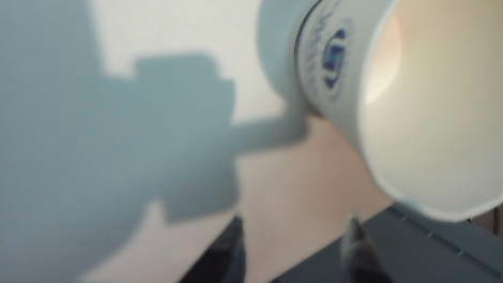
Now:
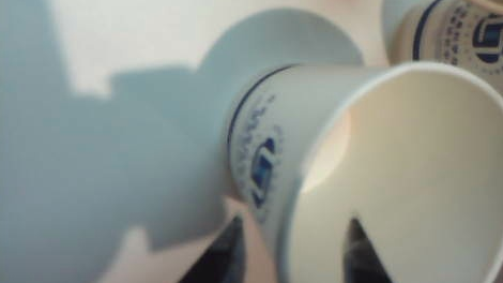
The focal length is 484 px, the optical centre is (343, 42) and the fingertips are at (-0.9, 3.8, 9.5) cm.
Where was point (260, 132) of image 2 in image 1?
[329, 30]
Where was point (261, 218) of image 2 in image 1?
[334, 95]
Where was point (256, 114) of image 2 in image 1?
[323, 18]
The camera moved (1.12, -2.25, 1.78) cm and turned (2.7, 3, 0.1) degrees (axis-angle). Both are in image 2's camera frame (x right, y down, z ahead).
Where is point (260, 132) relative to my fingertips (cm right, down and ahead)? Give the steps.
Match in image 1: (329, 30)
Lens distortion: small
With the camera's turn undone = (329, 30) rotated by (-2.7, -3, -0.1) degrees = (304, 53)
Disparity in y = 53 − 132 = -79 px
Pixels from centre = 53 − 42 = 11 px
Depth = (focal length × move down − pixels from centre × move ahead) / disparity = (484 × (-2.25) − 11 × 1.78) / (-79) = (-1089 − 19.58) / (-79) = -1108.58 / (-79) = 14.0 cm
Right of the camera = (x − centre x) × depth / focal length = (260 − 343) × 14.0 / 484 = -2.4 cm
Down from the camera = (y − centre y) × depth / focal length = (132 − 42) × 14.0 / 484 = 2.6 cm
Offset = (right, down, depth) − fingertips = (-2.4, 2.6, 14.0) − (-0.9, 3.8, 9.5) = (-1.5, -1.2, 4.5) cm
Between the fingers? no
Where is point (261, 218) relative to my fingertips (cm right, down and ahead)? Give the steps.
Match in image 1: (334, 95)
Lens distortion: small
With the camera's turn undone = (334, 95) rotated by (-2.7, -3, -0.1) degrees = (309, 118)
Disparity in y = 118 − 218 = -100 px
Pixels from centre = 118 − 42 = 76 px
Depth = (focal length × move down − pixels from centre × move ahead) / disparity = (484 × (-2.25) − 76 × 1.78) / (-100) = (-1089 − 135.28) / (-100) = -1224.28 / (-100) = 12.2 cm
Right of the camera = (x − centre x) × depth / focal length = (261 − 343) × 12.2 / 484 = -2.1 cm
Down from the camera = (y − centre y) × depth / focal length = (218 − 42) × 12.2 / 484 = 4.4 cm
Offset = (right, down, depth) − fingertips = (-2.1, 4.4, 12.2) − (-0.9, 3.8, 9.5) = (-1.2, 0.6, 2.7) cm
Between the fingers? no
